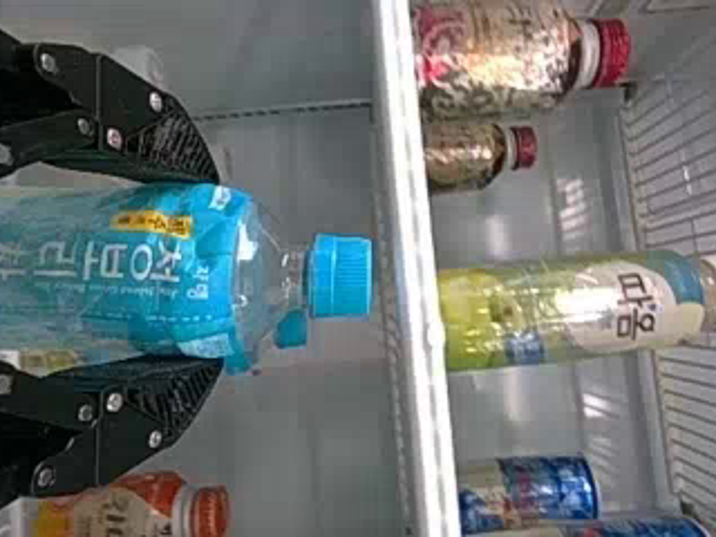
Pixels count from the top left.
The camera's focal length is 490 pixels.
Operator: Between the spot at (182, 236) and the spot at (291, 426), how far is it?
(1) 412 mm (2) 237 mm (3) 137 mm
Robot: 1
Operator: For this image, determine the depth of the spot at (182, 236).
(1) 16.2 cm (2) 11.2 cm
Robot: 1
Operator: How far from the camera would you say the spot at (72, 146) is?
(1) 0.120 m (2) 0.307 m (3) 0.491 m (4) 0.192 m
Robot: 1
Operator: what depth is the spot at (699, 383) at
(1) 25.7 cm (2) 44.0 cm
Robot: 2
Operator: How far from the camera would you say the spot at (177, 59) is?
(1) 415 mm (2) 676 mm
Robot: 1
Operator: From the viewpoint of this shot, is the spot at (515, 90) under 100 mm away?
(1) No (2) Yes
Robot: 1
